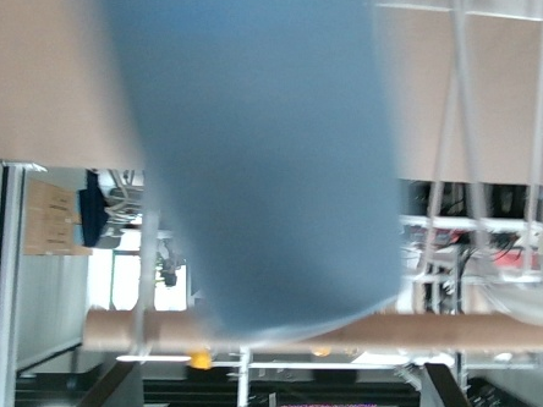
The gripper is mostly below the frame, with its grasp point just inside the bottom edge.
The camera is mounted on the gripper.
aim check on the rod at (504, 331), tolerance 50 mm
no
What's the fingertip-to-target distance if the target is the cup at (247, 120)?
9.3 cm, roughly.
